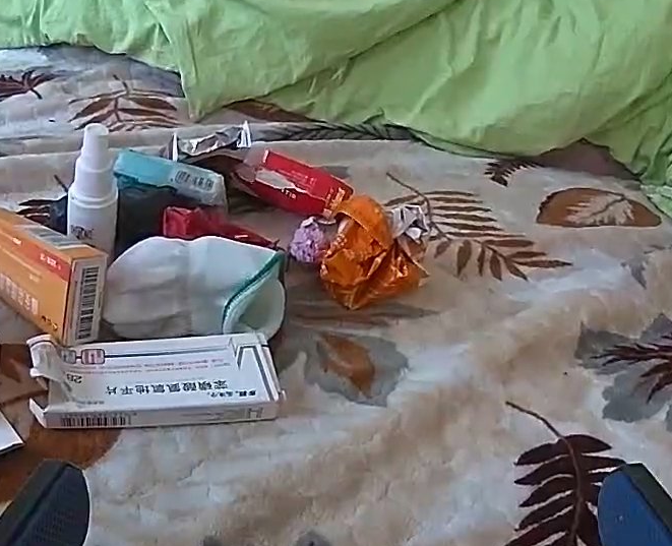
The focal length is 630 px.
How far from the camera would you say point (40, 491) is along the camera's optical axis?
0.298ft

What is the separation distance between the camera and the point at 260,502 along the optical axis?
24.0 centimetres

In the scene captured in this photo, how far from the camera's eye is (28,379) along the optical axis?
278 mm

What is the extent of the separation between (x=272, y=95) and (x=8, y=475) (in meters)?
0.503

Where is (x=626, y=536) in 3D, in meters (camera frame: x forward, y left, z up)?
(0.092, -0.050, -0.045)

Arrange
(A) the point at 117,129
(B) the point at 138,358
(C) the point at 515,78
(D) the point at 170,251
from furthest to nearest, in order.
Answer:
(C) the point at 515,78 → (A) the point at 117,129 → (D) the point at 170,251 → (B) the point at 138,358

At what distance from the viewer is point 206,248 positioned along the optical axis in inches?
12.80

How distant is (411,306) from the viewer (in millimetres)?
389

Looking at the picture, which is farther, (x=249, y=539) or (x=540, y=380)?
(x=540, y=380)

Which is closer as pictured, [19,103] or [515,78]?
[19,103]

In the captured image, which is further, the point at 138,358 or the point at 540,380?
the point at 540,380

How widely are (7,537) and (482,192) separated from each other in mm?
535

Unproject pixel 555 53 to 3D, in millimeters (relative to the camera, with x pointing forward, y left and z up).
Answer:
(632, -242, 244)

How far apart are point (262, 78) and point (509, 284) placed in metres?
0.345

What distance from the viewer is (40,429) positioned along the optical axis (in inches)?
9.95

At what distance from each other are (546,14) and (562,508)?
58.5 centimetres

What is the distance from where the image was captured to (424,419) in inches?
11.82

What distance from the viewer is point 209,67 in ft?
1.967

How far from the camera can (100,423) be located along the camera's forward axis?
259mm

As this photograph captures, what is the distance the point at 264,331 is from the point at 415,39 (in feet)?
1.483

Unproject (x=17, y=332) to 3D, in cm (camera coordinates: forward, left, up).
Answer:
(30.4, 17.1, -3.2)

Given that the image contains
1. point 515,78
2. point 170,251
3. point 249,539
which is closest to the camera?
point 249,539

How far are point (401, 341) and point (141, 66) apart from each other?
19.46 inches
